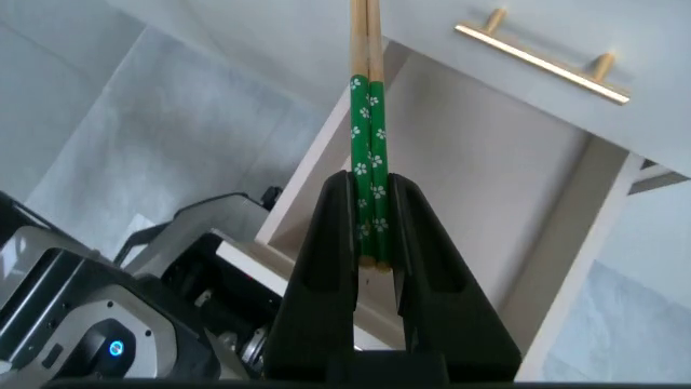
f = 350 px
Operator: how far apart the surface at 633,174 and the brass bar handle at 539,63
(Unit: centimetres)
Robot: 22.1 cm
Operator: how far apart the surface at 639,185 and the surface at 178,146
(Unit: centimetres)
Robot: 102.5 cm
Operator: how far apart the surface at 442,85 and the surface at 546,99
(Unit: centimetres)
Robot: 25.1 cm
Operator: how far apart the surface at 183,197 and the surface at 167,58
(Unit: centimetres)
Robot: 42.0 cm
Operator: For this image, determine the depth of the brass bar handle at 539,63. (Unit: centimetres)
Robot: 28.7 cm
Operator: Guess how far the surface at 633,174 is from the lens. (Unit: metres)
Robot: 0.399 m
